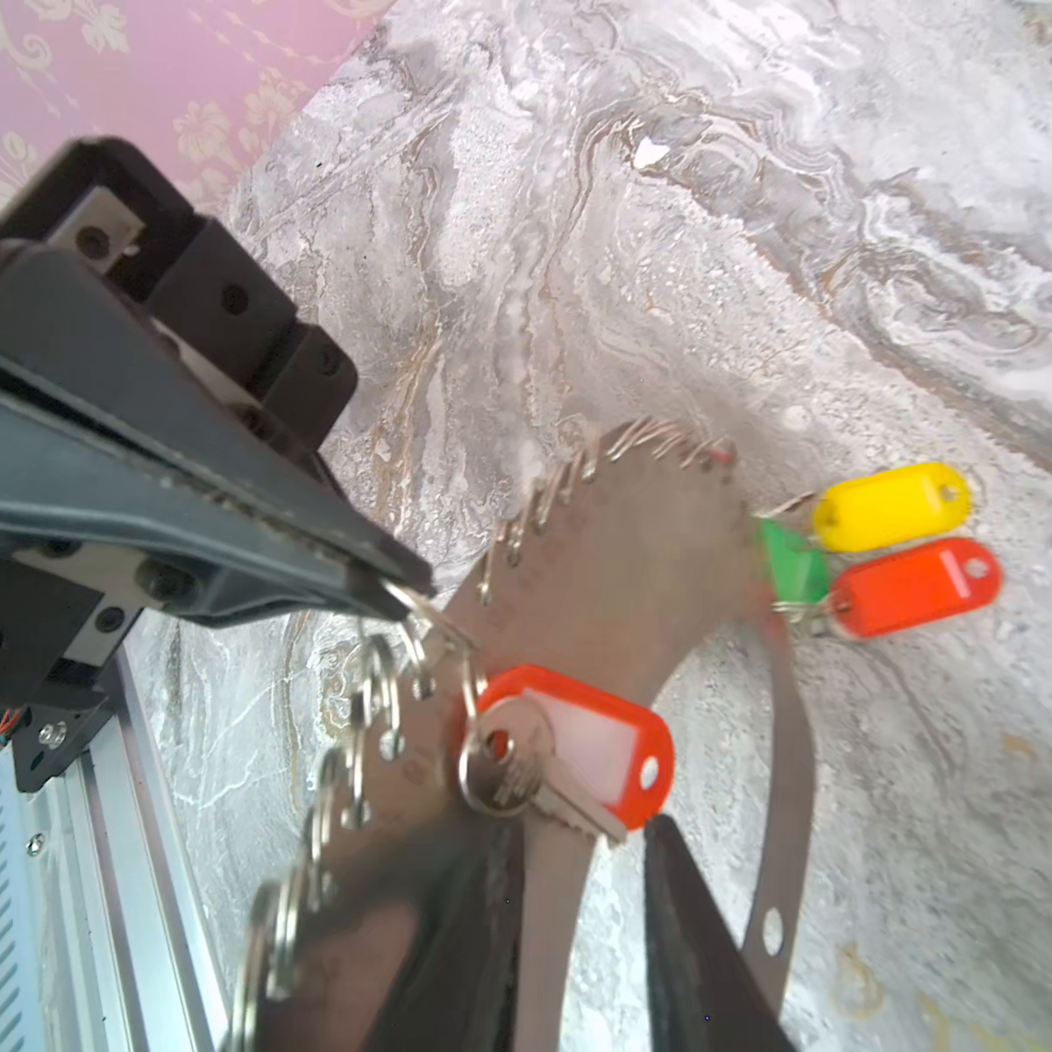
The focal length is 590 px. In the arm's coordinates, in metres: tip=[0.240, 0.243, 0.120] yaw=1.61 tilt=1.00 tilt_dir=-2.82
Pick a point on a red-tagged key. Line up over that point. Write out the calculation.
Red-tagged key: pixel (571, 757)
Where the gripper would land: (579, 849)
Offset right in the picture: about 0.002 m
Offset up in the picture: about 0.013 m
Picture right, in the arm's axes = (cos(yaw), sin(yaw)) = (cos(1.61), sin(1.61)) = (-0.039, 0.999)
Picture up, in the arm's axes = (-sin(yaw), cos(yaw)) = (-0.999, -0.039)
Move = offset right * picture right + offset up * picture up = 0.002 * (-0.039, 0.999) + 0.013 * (-0.999, -0.039) = (-0.013, 0.001) m
Goal = tip + move = (0.240, 0.243) + (-0.013, 0.001) = (0.227, 0.244) m
Length of the move = sqrt((-0.013)^2 + 0.001^2) = 0.013 m
Lined up already (within 0.02 m)? 0.013 < 0.02, so yes
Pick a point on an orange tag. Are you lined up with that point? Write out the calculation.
Orange tag: pixel (917, 588)
Where the gripper would land: (579, 849)
Offset right in the picture: about 0.071 m
Offset up in the picture: about 0.062 m
Picture right, in the arm's axes = (cos(yaw), sin(yaw)) = (cos(1.61), sin(1.61)) = (-0.039, 0.999)
Picture up, in the arm's axes = (-sin(yaw), cos(yaw)) = (-0.999, -0.039)
Move = offset right * picture right + offset up * picture up = 0.071 * (-0.039, 0.999) + 0.062 * (-0.999, -0.039) = (-0.065, 0.069) m
Goal = tip + move = (0.240, 0.243) + (-0.065, 0.069) = (0.175, 0.312) m
Length of the move = sqrt((-0.065)^2 + 0.069^2) = 0.095 m
Lined up (within 0.02 m)? 0.095 >= 0.02, so no
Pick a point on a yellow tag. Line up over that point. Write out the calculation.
Yellow tag: pixel (895, 505)
Where the gripper would land: (579, 849)
Offset right in the picture: about 0.070 m
Offset up in the picture: about 0.086 m
Picture right, in the arm's axes = (cos(yaw), sin(yaw)) = (cos(1.61), sin(1.61)) = (-0.039, 0.999)
Picture up, in the arm's axes = (-sin(yaw), cos(yaw)) = (-0.999, -0.039)
Move = offset right * picture right + offset up * picture up = 0.070 * (-0.039, 0.999) + 0.086 * (-0.999, -0.039) = (-0.089, 0.067) m
Goal = tip + move = (0.240, 0.243) + (-0.089, 0.067) = (0.151, 0.310) m
Length of the move = sqrt((-0.089)^2 + 0.067^2) = 0.111 m
Lined up already (within 0.02 m)? 0.111 >= 0.02, so no
